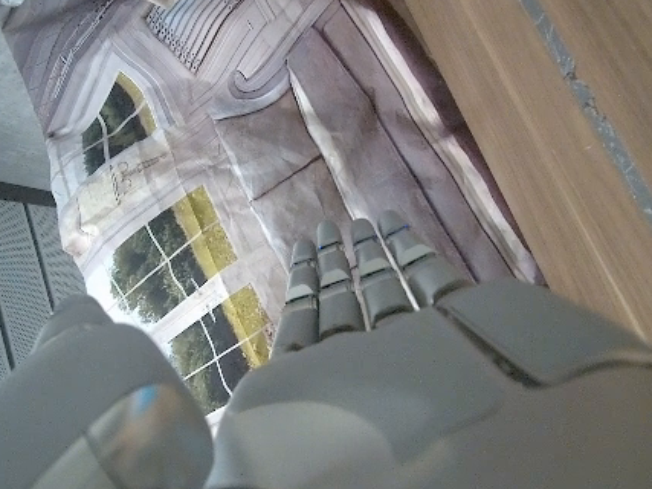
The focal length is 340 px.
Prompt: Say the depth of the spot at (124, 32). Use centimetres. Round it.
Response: 66 centimetres

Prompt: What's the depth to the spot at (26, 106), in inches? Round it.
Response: 43 inches

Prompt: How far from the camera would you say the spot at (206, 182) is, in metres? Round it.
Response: 0.61 metres

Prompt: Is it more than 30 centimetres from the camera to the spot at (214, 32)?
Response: Yes

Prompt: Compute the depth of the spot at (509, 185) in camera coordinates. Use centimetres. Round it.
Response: 47 centimetres

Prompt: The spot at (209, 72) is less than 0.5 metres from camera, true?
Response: No

